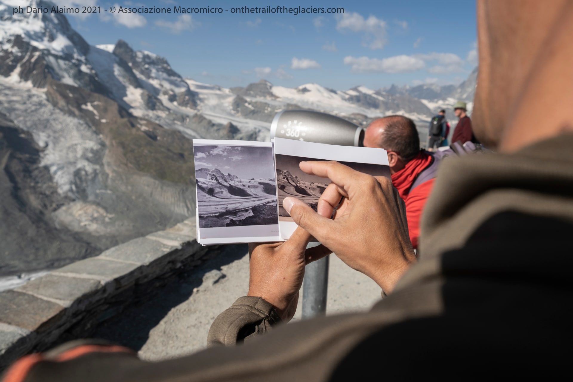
> Please report the distance between the lens and the photograph of glacier at (310,183). Answer in cm. Round it.
48 centimetres
> Range to the point at (500,59), in cm? Round it.
21 centimetres
> Depth estimate for the sepia photograph at (314,183), please. Answer in cm. Round it.
48 centimetres
> Length of the straight line joining the photograph of glacier at (310,183) and the point at (302,126), in cm? Round it.
15 centimetres
> Is distance camera to the point at (446,282) smaller than 40 centimetres?
Yes
